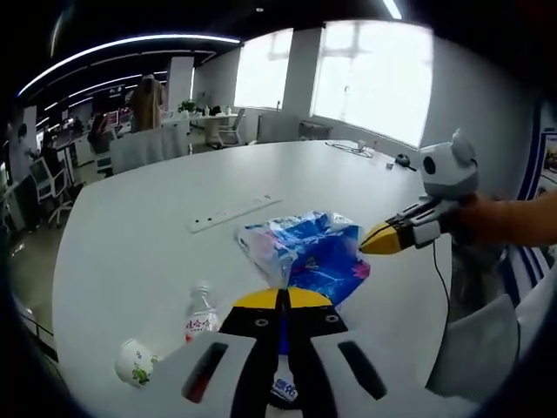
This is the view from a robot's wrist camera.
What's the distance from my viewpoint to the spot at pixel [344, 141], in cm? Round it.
Maybe 178 centimeters.
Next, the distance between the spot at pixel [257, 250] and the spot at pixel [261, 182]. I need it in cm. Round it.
That's roughly 55 centimeters.
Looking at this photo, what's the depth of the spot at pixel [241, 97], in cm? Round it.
377 centimeters.
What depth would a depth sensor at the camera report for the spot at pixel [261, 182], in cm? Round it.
Around 66 centimeters.
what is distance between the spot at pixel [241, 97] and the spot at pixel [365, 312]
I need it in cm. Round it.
It's about 466 centimeters.
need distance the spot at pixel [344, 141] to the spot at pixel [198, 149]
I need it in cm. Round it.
Roughly 317 centimeters.
